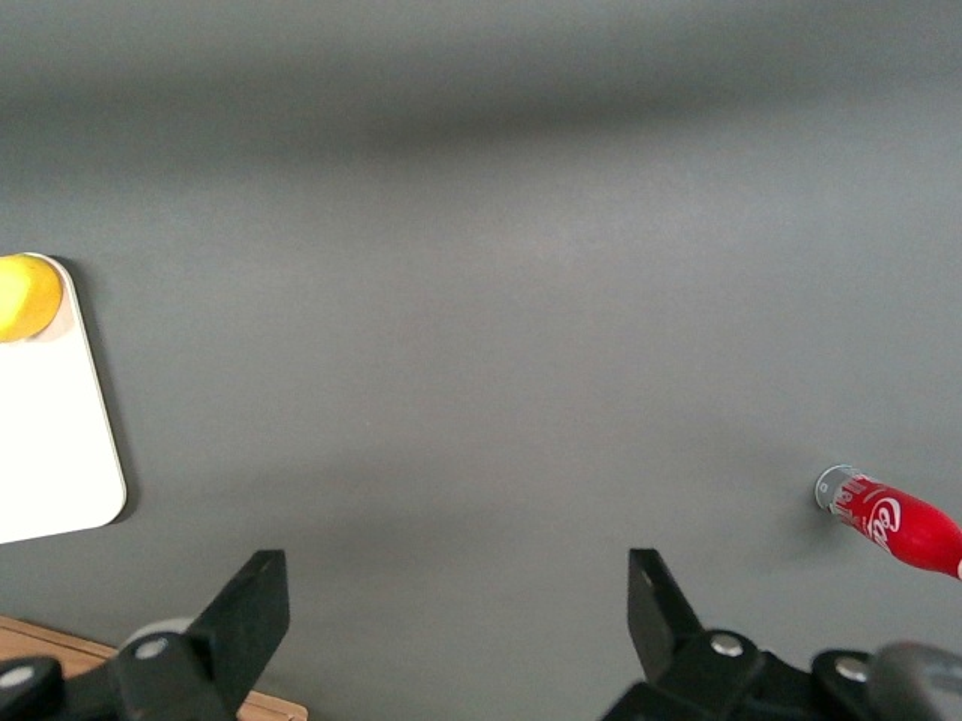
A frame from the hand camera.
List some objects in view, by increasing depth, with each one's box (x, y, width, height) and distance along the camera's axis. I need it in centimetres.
1. red coca-cola bottle: [815, 466, 147, 112], 44.6 cm
2. yellow object: [0, 254, 63, 88], 49.6 cm
3. white cutting board: [0, 254, 126, 288], 55.3 cm

